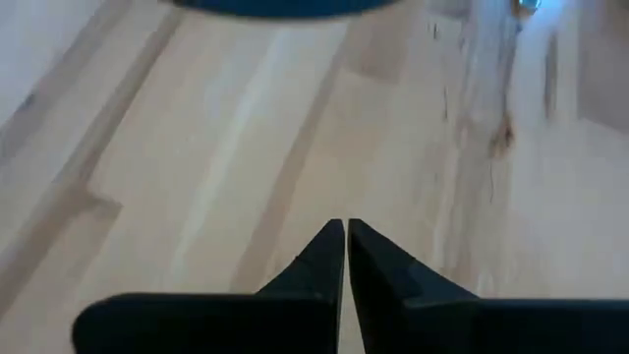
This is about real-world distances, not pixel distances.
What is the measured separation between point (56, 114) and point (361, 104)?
0.190 metres

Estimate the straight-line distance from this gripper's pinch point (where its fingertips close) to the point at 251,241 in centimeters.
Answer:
8.2

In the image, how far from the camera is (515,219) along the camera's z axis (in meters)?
0.196

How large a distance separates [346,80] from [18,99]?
0.206 meters

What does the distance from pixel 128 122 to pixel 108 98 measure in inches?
0.88

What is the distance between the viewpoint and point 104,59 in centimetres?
20.8

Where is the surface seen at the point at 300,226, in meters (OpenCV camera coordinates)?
(-0.010, 0.026, 0.181)

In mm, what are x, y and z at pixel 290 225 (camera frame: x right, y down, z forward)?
(-15, 25, 181)

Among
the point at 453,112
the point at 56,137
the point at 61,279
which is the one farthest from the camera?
the point at 453,112

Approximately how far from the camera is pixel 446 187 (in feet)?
0.655

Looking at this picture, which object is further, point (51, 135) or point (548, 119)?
point (548, 119)

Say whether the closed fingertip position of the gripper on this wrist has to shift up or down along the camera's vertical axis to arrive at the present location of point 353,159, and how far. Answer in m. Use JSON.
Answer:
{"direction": "up", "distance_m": 0.033}

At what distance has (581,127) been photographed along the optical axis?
22.7cm

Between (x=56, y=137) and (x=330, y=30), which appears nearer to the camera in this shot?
(x=56, y=137)

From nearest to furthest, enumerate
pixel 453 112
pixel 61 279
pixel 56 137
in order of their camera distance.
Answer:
pixel 61 279 < pixel 56 137 < pixel 453 112

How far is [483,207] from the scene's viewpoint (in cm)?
19.7

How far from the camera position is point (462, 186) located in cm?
20.1

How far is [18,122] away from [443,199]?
0.855 ft

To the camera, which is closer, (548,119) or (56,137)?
(56,137)

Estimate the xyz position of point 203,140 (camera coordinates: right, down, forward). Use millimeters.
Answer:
(-69, -25, 195)

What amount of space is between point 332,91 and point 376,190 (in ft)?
0.244

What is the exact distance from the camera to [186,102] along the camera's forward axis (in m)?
0.203

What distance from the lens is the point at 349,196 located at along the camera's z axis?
191 mm

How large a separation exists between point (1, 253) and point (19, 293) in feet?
0.079

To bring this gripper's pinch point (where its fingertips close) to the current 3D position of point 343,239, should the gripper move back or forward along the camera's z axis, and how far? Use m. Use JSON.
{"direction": "back", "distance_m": 0.022}

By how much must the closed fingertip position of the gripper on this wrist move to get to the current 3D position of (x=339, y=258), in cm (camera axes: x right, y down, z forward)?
(-0.5, -0.1, -3.4)

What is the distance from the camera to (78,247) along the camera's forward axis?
166mm
